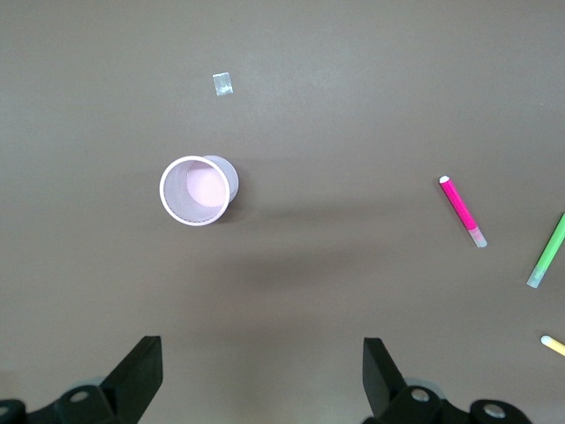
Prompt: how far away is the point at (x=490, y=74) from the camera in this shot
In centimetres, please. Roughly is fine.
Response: The depth is 49 cm.

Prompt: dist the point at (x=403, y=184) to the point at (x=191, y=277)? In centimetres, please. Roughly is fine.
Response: ~37 cm

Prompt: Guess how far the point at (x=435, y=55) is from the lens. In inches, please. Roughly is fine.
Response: 19 in.

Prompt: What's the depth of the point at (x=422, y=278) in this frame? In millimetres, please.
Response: Around 559 mm.

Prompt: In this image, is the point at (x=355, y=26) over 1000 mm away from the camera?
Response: No

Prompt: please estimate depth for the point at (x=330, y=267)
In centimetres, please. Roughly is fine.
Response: Somewhere near 56 cm.

